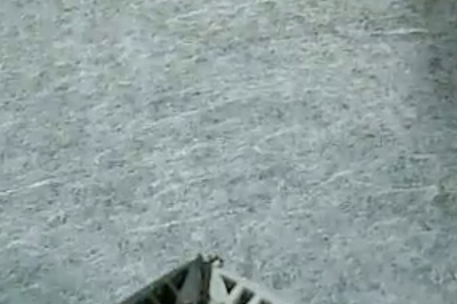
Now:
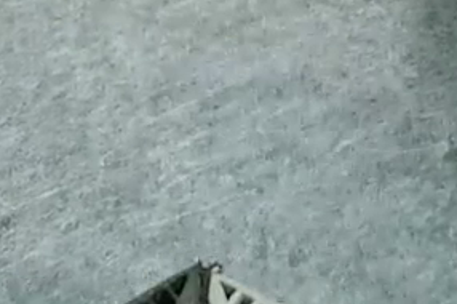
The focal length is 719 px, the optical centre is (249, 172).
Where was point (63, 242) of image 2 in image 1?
[49, 235]
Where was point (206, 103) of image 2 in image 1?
[207, 115]
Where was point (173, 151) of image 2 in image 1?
[169, 158]
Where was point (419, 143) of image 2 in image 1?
[411, 183]
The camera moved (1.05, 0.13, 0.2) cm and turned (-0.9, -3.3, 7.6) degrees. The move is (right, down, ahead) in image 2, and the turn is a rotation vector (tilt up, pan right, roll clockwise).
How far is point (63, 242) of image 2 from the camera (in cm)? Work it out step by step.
Match in image 1: (49, 235)
Lens distortion: small
With the camera's turn undone = (49, 235) rotated by (0.9, 3.3, -7.6) degrees = (102, 246)
Disparity in x = 102 - 63 = 39 px
Pixels from centre = 102 - 249 = -147 px
Depth = (focal length × move right - pixels from centre × move ahead) / disparity = (719 × 1.05 - (-147) × 0.2) / 39 = (754.95 - (-29.4)) / 39 = 784.35 / 39 = 20.1 cm
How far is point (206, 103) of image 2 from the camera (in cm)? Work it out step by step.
Match in image 1: (207, 115)
Lens distortion: small
With the camera's turn undone = (207, 115) rotated by (0.9, 3.3, -7.6) degrees = (240, 107)
Disparity in x = 240 - 206 = 34 px
Pixels from centre = 240 - 249 = -9 px
Depth = (focal length × move right - pixels from centre × move ahead) / disparity = (719 × 1.05 - (-9) × 0.2) / 34 = (754.95 - (-1.8)) / 34 = 756.75 / 34 = 22.3 cm
